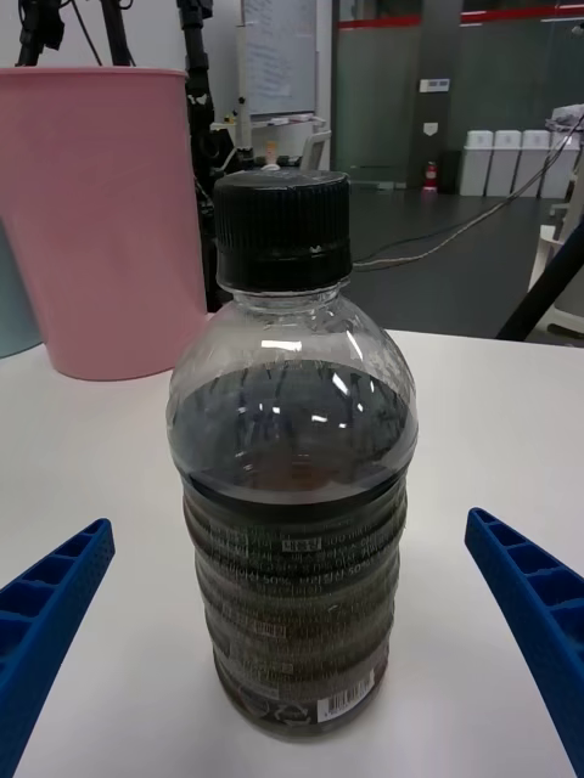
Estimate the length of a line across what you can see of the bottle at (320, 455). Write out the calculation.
Actual size ≈ 6.1 cm
Opposite edges: (172, 455), (413, 455)
Size in the image = 413 - 172 = 241 px
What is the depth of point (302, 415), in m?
0.10
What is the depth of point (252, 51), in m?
2.95
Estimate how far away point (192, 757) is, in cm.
16.5
